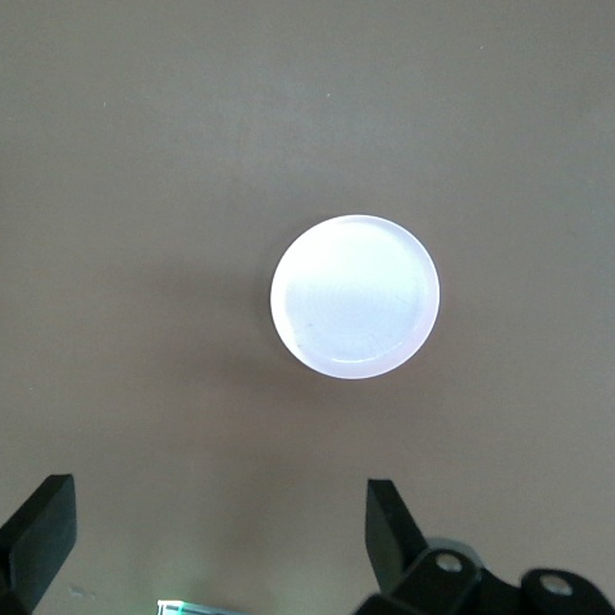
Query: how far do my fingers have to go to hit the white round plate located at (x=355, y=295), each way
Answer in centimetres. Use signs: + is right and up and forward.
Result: (+12.5, +2.9, +40.7)
